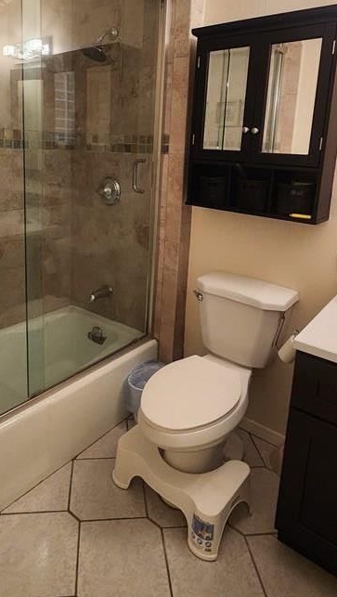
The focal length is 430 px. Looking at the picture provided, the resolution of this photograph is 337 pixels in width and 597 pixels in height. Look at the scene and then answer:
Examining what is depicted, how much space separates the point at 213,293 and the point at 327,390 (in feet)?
2.16

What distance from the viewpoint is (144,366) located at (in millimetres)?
2253

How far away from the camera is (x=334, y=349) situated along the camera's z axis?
4.24 feet

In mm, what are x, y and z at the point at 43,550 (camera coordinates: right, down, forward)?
(-418, 815, 1538)

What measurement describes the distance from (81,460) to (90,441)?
10 cm

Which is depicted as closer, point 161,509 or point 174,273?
point 161,509

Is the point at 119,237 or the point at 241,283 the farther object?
the point at 119,237

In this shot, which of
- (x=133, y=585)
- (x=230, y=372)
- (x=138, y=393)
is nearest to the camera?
(x=133, y=585)

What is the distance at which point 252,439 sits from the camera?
2.17 metres

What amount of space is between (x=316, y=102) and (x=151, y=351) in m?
1.41

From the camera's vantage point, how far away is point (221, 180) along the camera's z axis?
183cm

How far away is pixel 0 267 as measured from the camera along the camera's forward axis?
220 centimetres

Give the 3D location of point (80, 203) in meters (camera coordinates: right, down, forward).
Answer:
(-0.46, -0.50, 2.20)

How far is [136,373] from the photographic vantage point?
219cm

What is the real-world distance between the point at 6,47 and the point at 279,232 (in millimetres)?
1499

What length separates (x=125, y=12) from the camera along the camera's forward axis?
184 cm

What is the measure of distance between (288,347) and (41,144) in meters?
1.38

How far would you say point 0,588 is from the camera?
1.41m

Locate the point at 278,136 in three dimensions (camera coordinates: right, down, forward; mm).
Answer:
(426, -625, 1619)

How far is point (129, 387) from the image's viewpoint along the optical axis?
2133 millimetres

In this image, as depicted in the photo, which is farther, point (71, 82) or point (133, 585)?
point (71, 82)

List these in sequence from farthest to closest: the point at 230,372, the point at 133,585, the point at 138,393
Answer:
the point at 138,393
the point at 230,372
the point at 133,585

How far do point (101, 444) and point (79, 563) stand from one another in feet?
1.83
